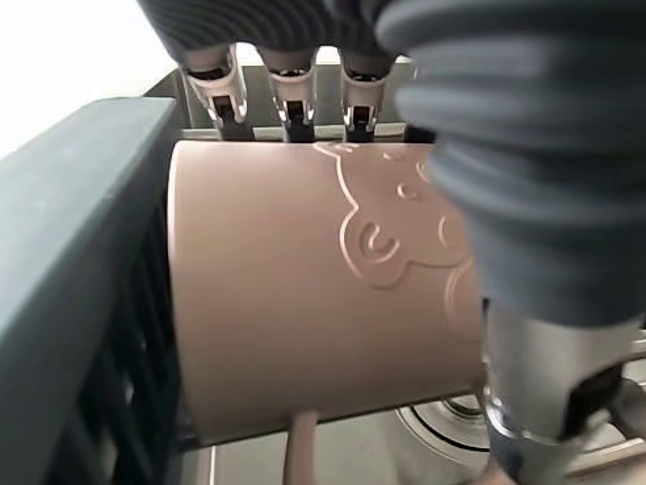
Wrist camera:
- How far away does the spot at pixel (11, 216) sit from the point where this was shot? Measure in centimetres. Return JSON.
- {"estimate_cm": 8.2}
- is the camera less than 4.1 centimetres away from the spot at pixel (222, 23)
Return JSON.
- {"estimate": false}
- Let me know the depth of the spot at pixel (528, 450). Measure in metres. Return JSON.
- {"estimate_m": 0.075}
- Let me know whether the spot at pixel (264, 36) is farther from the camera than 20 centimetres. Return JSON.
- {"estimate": false}
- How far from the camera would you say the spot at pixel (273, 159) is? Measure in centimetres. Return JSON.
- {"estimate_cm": 10.7}
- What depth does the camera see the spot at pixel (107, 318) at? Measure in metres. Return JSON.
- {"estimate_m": 0.080}
